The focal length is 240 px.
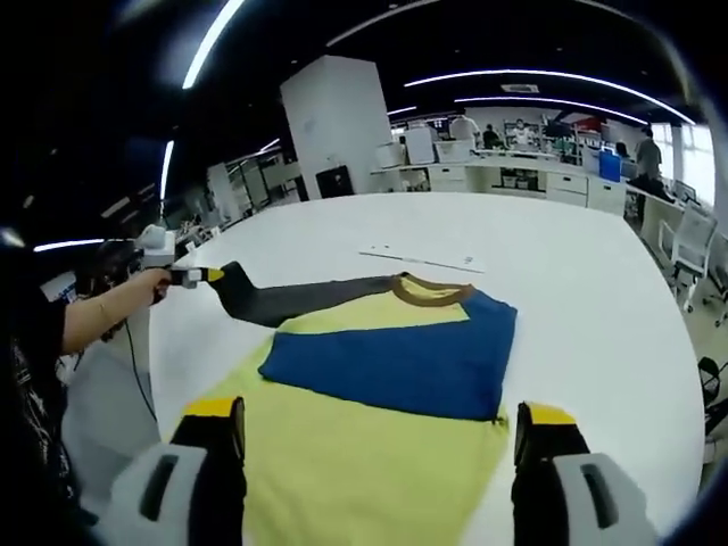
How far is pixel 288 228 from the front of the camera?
3.260ft

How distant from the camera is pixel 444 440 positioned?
0.605 feet

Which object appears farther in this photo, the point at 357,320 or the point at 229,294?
the point at 229,294

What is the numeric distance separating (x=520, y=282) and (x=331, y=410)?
344mm

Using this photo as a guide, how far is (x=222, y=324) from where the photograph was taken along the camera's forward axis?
434 mm

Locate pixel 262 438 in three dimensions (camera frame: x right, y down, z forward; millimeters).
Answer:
(-130, 166, 213)

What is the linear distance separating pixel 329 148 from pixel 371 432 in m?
3.161

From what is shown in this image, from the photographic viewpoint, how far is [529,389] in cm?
20.1

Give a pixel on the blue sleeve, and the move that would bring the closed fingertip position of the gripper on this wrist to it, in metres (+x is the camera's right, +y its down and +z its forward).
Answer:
(393, 358), offset (0.008, 0.025, 0.152)

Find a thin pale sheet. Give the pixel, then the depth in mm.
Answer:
(424, 259), 478 mm

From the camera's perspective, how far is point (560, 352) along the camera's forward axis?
223mm

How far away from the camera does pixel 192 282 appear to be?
352 mm

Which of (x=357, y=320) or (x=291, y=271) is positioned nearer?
(x=357, y=320)

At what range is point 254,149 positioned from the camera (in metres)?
4.772

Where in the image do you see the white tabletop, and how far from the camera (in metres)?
[569, 296], 0.292 metres

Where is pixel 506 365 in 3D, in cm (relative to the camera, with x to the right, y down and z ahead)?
(14.2, 8.0, 22.6)

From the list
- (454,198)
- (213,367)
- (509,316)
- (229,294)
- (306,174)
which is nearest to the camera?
(509,316)

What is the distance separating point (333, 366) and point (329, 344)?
0.141ft

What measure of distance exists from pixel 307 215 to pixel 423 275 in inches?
35.09

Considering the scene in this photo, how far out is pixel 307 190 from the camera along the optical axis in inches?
123.15
